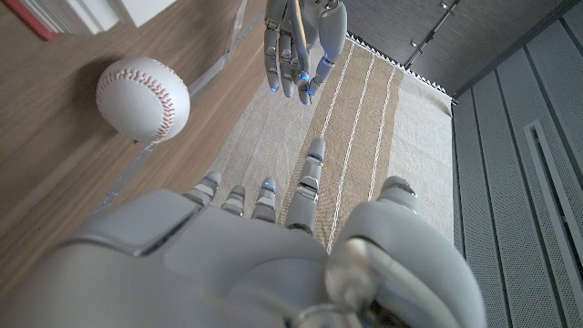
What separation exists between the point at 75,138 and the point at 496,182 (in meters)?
1.944

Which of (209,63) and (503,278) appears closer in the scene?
(209,63)

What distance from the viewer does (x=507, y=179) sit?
130.6 centimetres

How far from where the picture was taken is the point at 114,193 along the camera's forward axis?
0.257 meters

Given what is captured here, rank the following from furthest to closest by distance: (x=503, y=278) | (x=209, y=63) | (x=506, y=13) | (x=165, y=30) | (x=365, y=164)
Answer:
(x=506, y=13) → (x=503, y=278) → (x=365, y=164) → (x=209, y=63) → (x=165, y=30)

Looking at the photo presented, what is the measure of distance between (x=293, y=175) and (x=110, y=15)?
515 millimetres

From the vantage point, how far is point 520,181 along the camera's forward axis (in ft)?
4.044

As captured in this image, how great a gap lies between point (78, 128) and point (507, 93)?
2371mm

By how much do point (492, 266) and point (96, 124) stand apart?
5.650 ft

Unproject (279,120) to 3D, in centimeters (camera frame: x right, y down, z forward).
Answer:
(-5.5, -15.9, 69.4)

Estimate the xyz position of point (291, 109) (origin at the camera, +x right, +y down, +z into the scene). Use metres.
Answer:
(-0.012, -0.203, 0.728)

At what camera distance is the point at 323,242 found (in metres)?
0.570

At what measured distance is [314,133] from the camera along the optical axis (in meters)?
0.713

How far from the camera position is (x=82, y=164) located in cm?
19.9

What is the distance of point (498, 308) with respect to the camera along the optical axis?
104.4 cm

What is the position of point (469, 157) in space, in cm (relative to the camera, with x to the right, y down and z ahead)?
(140.8, -10.3, 163.5)

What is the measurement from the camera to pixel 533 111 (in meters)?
1.345

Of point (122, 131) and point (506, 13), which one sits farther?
point (506, 13)

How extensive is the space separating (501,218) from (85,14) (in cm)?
181.3

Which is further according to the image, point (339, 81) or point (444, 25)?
point (444, 25)

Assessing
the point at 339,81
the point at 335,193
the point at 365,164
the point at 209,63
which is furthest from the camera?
the point at 339,81

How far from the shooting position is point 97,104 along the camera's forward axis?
170mm

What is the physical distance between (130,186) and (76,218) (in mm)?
70
